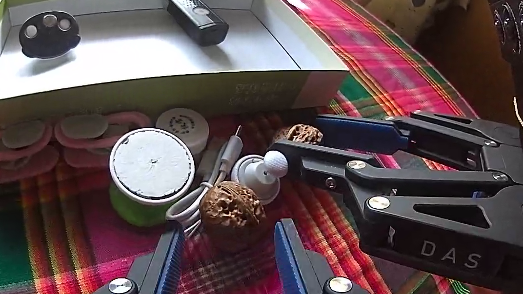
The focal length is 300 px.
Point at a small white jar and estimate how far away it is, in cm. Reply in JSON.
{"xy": [182, 126], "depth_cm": 14.7}
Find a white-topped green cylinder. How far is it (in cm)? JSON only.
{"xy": [150, 172], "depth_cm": 11.2}
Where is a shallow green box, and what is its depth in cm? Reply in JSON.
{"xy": [150, 93], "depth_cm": 14.4}
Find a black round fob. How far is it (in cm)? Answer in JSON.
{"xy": [50, 35], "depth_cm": 17.4}
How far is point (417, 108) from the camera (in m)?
0.26
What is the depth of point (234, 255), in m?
0.13
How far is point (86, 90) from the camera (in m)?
0.13
